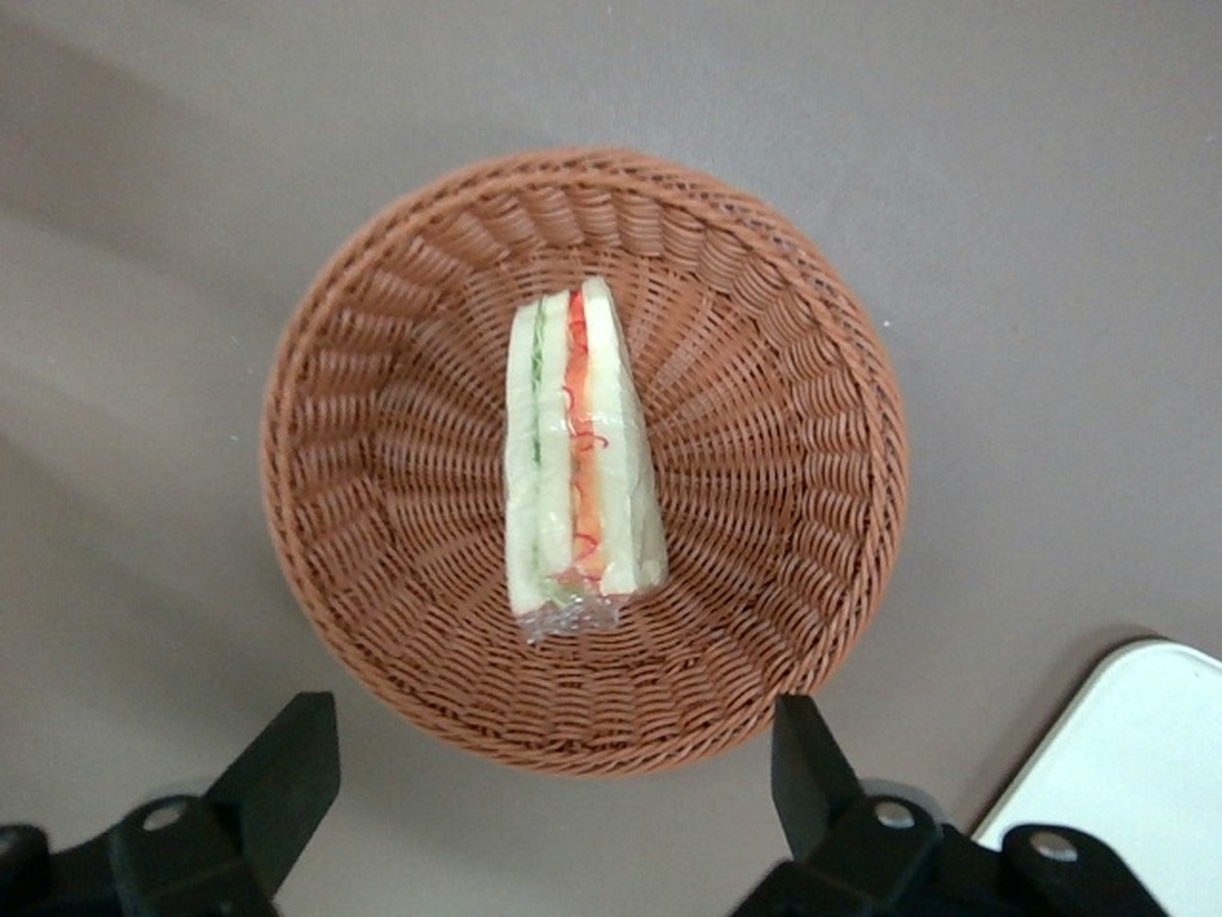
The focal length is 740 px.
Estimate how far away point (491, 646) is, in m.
0.402
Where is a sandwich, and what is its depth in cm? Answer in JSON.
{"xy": [581, 461], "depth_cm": 28.3}
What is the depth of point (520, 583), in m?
0.269
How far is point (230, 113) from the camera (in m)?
0.356
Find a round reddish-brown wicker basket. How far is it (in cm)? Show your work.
Position in the image: (802, 363)
Edge pixels: (262, 462), (907, 462)
Size in pixels = 907 - 262 = 645 px
Actual size ≈ 29.0 cm
Distance from the camera = focal length * actual size / size in pixels = 740 * 29.0 / 645 = 33.3 cm
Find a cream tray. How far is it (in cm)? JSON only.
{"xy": [1127, 767], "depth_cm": 40.7}
